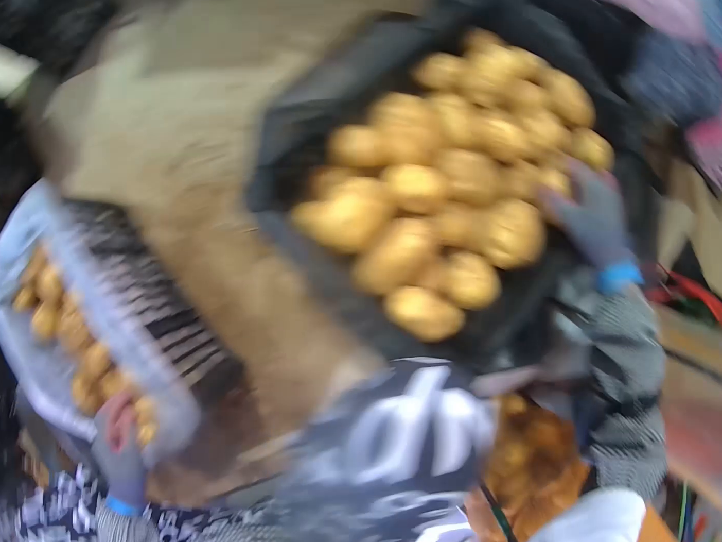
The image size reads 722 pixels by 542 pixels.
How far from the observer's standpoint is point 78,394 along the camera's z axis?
0.427 metres

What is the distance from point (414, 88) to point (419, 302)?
0.275 metres

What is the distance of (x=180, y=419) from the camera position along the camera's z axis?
0.345 m

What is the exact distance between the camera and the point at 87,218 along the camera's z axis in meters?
0.409

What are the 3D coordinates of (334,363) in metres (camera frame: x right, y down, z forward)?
(-0.051, 0.180, 0.604)

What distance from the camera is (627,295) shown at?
0.810ft

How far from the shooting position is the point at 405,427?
0.154m

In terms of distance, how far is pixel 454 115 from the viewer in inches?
14.92

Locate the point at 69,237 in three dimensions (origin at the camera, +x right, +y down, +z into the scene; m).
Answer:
(-0.462, -0.060, 0.343)

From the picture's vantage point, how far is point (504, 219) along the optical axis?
36.2 centimetres

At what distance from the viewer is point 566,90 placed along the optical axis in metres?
0.350

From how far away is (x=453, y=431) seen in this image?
0.154 metres

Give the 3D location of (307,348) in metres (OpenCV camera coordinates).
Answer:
(-0.104, 0.152, 0.605)

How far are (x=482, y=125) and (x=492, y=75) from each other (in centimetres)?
9.1
